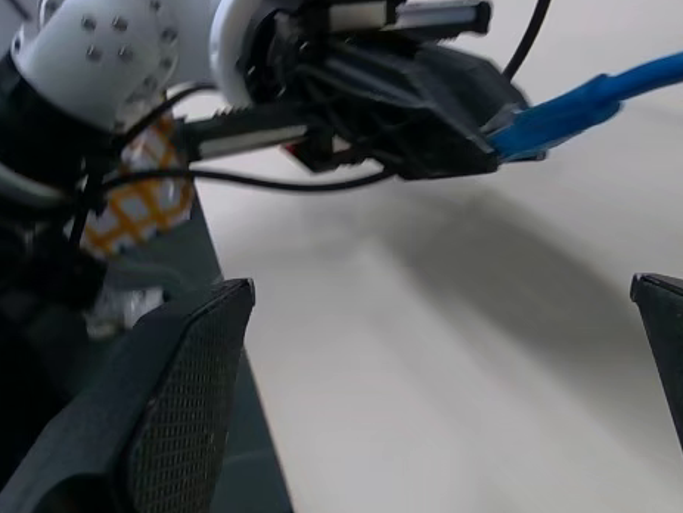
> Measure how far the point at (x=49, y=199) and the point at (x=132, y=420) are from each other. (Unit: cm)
24.5 centimetres
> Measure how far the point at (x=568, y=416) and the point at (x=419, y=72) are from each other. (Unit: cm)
12.5 centimetres
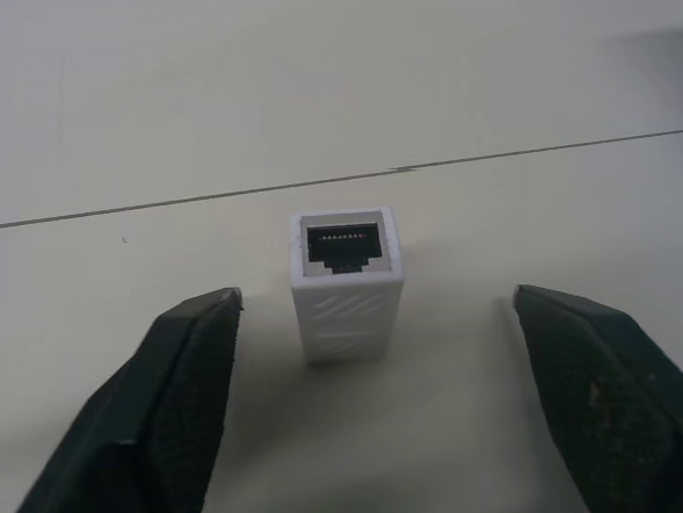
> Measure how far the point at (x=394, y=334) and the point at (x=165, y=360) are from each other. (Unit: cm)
5.3 centimetres
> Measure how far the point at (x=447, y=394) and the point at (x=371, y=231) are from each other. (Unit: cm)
3.8 centimetres
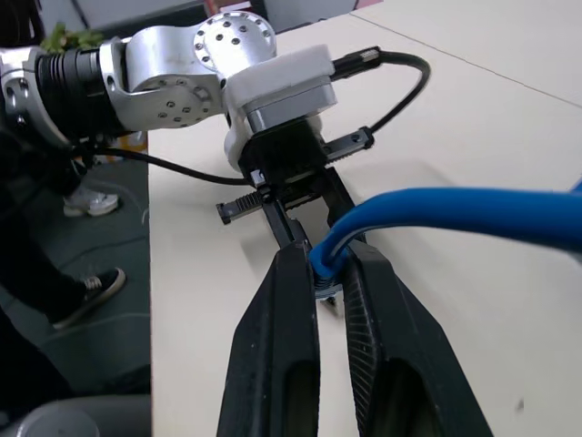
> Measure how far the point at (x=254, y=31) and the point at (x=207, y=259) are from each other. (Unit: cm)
15.8 centimetres
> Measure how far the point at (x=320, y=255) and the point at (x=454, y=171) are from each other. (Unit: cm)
23.5 centimetres
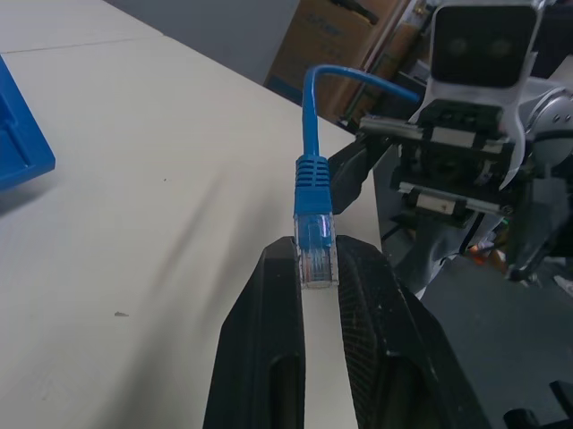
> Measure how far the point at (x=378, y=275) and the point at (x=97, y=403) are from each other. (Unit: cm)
13.3 centimetres
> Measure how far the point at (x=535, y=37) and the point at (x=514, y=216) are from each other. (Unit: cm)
7.3 centimetres
